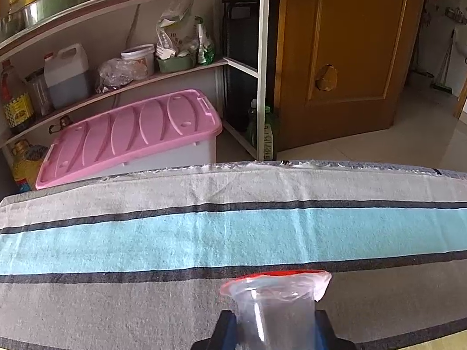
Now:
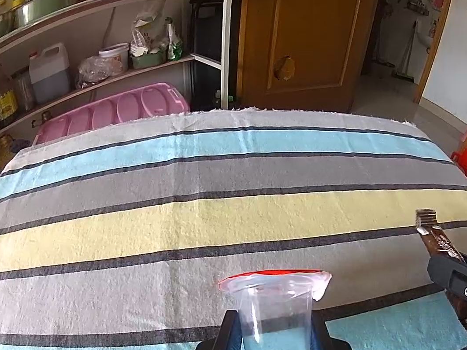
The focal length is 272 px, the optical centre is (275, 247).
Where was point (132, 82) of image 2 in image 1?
[158, 88]
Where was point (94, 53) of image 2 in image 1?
[117, 54]
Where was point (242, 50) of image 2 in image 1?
[280, 57]
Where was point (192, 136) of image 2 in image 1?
[223, 214]
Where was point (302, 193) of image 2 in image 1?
[392, 349]
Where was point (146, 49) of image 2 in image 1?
[173, 51]
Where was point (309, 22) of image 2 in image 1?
[353, 29]
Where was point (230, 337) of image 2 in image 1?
on the gripper
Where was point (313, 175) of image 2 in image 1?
[405, 308]
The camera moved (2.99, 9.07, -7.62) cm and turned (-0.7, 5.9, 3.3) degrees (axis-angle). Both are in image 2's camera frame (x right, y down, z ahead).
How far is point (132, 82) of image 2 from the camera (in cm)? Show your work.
In image 1: (158, 88)
Lens distortion: too large to triangulate
Estimated depth ≈ 83.9 cm
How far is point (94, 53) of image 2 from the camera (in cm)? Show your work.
In image 1: (117, 54)
Lens distortion: too large to triangulate
Estimated depth ≈ 70.2 cm
